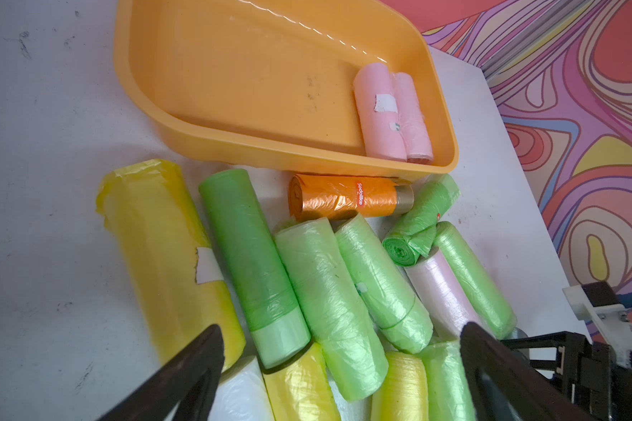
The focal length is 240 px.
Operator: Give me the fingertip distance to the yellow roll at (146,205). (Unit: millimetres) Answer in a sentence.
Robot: The yellow roll at (146,205) sits 148 millimetres from the gripper's fingertips.
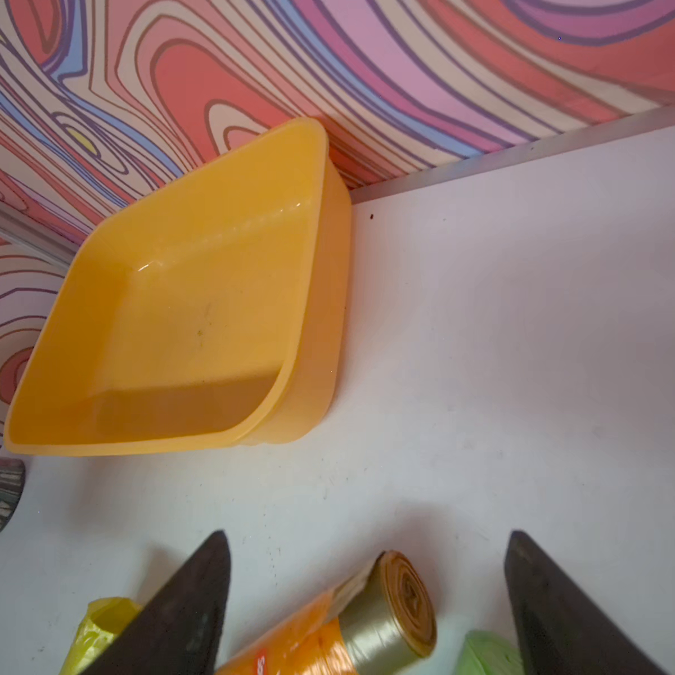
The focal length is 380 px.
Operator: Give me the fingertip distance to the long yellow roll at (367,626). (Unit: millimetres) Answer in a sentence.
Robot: The long yellow roll at (367,626) sits 99 millimetres from the gripper's fingertips.
